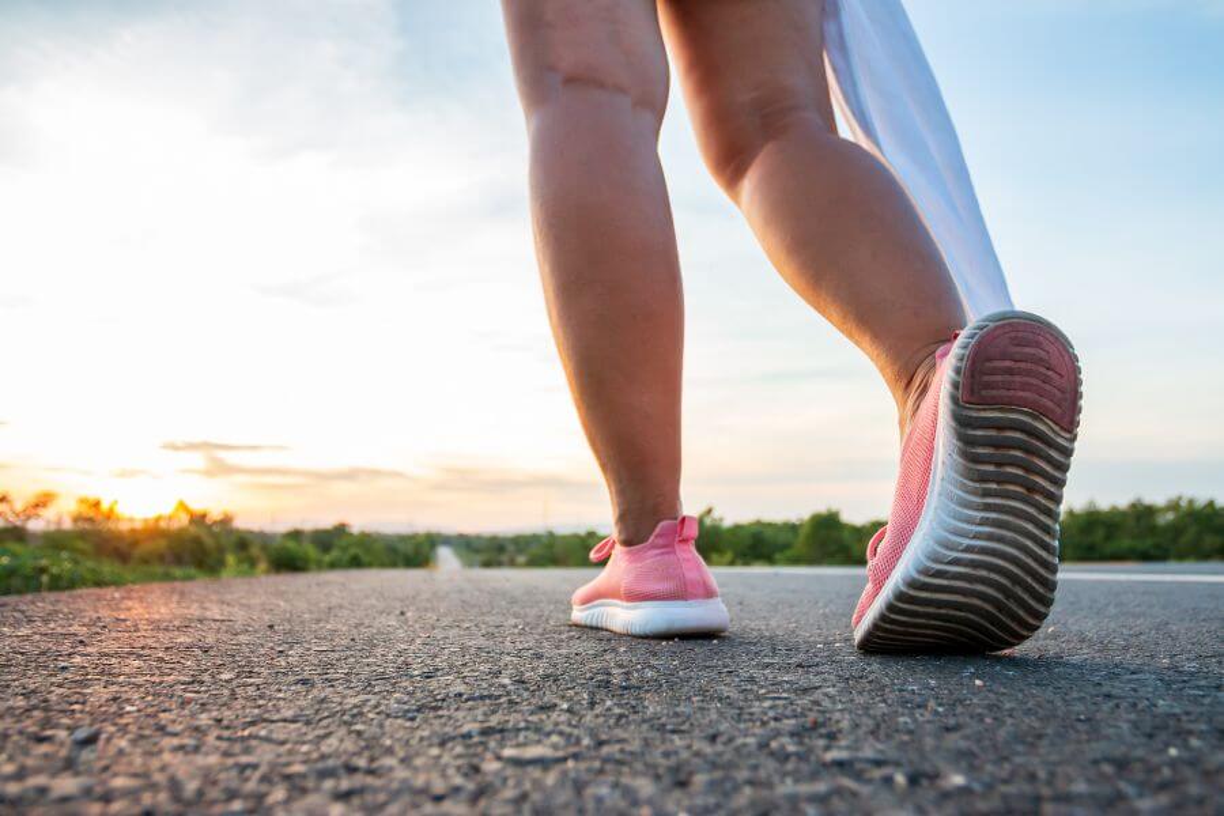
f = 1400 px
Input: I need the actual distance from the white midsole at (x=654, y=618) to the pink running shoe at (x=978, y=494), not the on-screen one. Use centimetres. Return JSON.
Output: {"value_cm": 28}
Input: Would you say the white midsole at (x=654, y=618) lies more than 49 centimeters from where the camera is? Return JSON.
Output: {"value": true}
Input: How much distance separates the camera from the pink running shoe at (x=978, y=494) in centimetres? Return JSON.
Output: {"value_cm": 83}
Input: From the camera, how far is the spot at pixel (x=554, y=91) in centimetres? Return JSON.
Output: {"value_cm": 101}
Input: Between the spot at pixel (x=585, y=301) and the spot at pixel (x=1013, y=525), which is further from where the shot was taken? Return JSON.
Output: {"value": "spot at pixel (x=585, y=301)"}
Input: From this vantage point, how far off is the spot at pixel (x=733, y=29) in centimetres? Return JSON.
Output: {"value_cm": 111}
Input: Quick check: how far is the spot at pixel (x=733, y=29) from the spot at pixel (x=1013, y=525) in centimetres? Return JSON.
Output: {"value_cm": 49}
